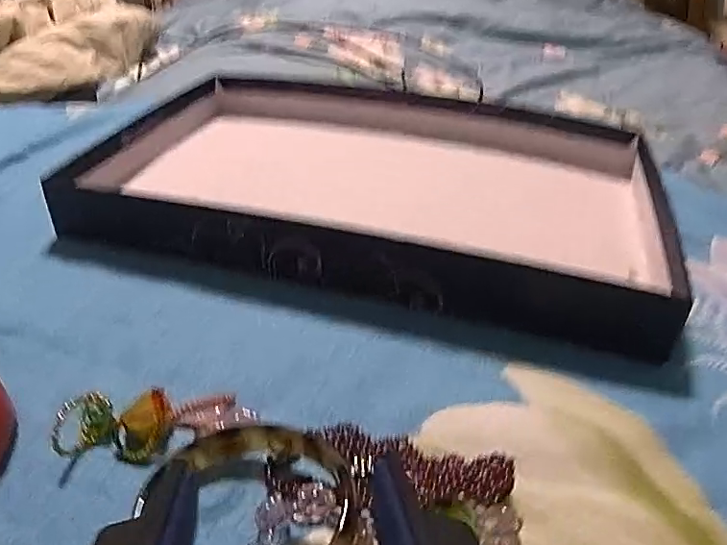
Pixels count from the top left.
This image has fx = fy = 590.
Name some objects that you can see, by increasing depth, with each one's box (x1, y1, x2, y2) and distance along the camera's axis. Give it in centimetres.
green beaded ring: [50, 391, 117, 458]; 18.8 cm
black shallow box: [42, 78, 691, 362]; 28.0 cm

